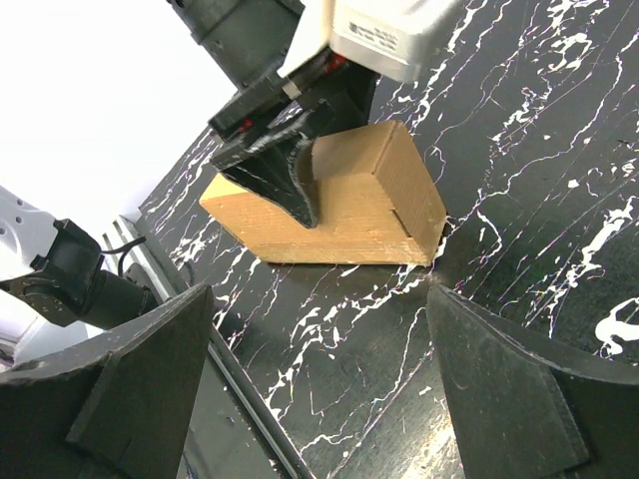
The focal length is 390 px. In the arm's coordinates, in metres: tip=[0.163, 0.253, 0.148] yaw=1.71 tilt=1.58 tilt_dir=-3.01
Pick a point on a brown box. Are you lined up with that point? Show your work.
Brown box: at (382, 212)
Where the gripper would land if lowered vertically: (450, 394)
Error right in the image ≈ 0.003 m
Error up in the image ≈ 0.095 m
Image right, in the arm's axes = (cos(yaw), sin(yaw)) = (cos(1.71), sin(1.71)) = (-0.139, 0.990)
Image up, in the arm's axes = (-sin(yaw), cos(yaw)) = (-0.990, -0.139)
Move = error right × image right + error up × image up = 0.003 × (-0.139, 0.990) + 0.095 × (-0.990, -0.139) = (-0.094, -0.010) m
Target = tip + move = (0.163, 0.253) + (-0.094, -0.010) = (0.069, 0.243) m
Length of the move = √((-0.094)² + (-0.010)²) = 0.095 m
Lined up (within 0.02 m)? 0.095 ≥ 0.02, so no
